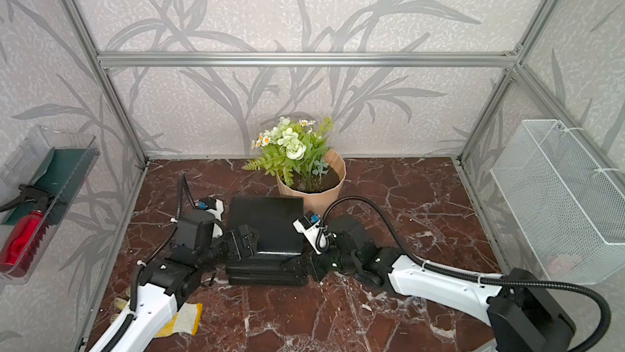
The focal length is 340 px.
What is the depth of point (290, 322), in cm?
86.3
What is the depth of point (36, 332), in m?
0.765
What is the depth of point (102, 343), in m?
0.455
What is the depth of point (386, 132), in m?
1.200
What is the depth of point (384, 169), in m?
1.201
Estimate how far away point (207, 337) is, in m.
0.839
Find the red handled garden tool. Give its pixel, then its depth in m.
(16, 256), 0.567 m
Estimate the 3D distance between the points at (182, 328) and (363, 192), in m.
0.678
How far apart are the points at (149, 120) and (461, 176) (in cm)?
110.4
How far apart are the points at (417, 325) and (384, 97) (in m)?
0.679
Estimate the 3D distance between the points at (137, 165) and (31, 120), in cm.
50.8
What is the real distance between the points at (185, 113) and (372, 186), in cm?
67.5
